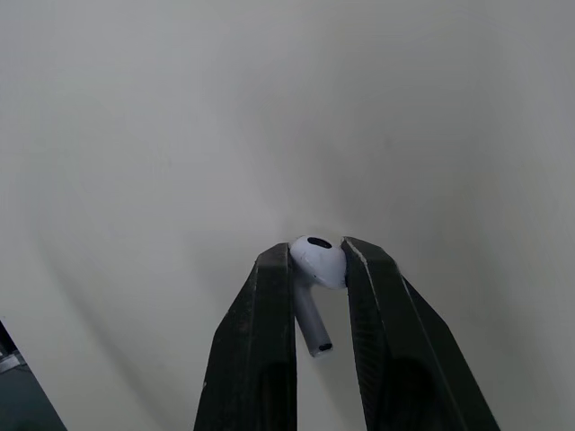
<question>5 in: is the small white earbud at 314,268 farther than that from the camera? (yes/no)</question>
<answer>no</answer>
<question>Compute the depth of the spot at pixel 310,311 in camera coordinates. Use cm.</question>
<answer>Somewhere near 8.9 cm.</answer>
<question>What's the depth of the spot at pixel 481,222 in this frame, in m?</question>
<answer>The depth is 0.093 m.</answer>
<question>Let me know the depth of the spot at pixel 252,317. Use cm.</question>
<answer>Close to 6.7 cm.</answer>
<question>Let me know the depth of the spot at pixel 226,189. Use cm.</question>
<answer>Roughly 10.6 cm from the viewpoint.</answer>
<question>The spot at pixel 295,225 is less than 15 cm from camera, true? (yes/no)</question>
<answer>yes</answer>
